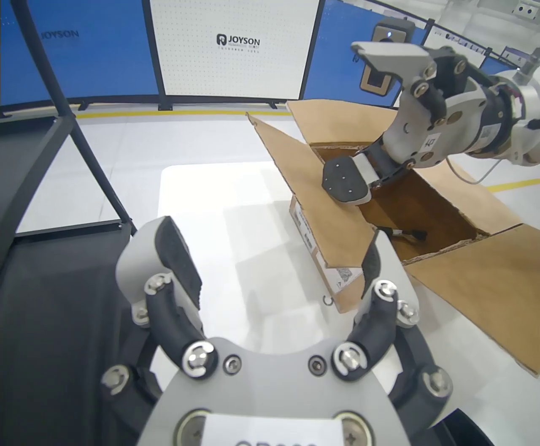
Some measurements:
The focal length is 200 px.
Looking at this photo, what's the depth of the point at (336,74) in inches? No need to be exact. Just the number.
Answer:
89
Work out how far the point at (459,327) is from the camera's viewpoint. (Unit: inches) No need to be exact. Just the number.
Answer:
13
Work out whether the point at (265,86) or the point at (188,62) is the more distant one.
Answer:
point at (265,86)
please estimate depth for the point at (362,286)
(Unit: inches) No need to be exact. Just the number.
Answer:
11
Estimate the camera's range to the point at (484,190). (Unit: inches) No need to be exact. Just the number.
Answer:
13
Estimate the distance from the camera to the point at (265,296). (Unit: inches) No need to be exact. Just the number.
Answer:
13
